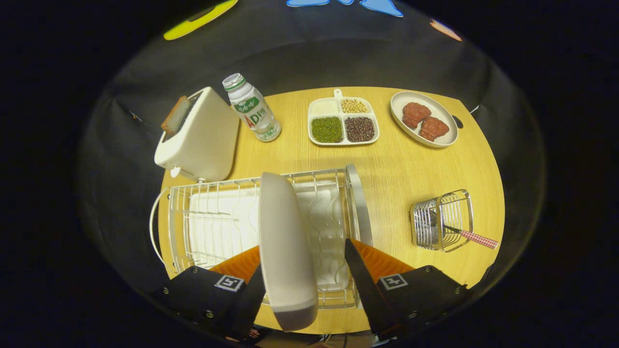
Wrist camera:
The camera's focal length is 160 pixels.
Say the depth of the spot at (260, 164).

Approximately 33.7 centimetres

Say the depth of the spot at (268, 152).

Approximately 34.4 centimetres

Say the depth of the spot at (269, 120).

Approximately 29.5 centimetres

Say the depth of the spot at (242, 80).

Approximately 19.1 centimetres

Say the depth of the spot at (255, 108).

Approximately 24.6 centimetres

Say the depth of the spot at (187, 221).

Approximately 30.7 centimetres

